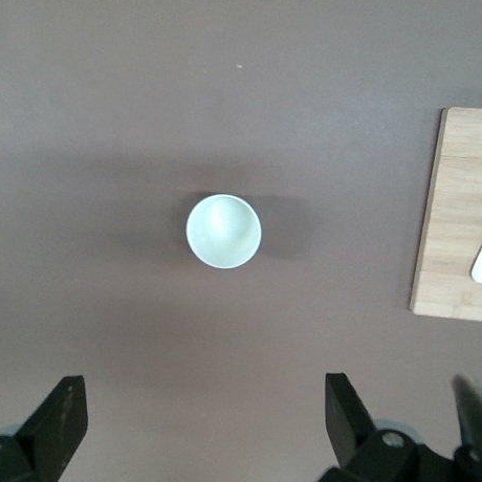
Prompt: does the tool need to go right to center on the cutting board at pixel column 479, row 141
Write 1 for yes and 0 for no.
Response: 1

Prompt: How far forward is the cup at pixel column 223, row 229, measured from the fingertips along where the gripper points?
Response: The forward offset of the cup at pixel column 223, row 229 from the gripper's fingertips along the gripper's pointing direction is 31.2 cm.

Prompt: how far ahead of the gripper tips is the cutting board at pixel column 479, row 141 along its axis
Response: Only counting the approach direction, the cutting board at pixel column 479, row 141 is forward of the fingertip plane by 28.5 cm.

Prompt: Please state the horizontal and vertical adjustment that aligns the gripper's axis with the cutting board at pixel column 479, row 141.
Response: To line the gripper up with the cutting board at pixel column 479, row 141 in its own frame, it should move 28.1 cm to the right and 12.5 cm up.

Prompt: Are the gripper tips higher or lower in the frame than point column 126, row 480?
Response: The gripper tips are higher in the frame.

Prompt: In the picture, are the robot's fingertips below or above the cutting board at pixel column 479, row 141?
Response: In the picture, the robot's fingertips are below the cutting board at pixel column 479, row 141.

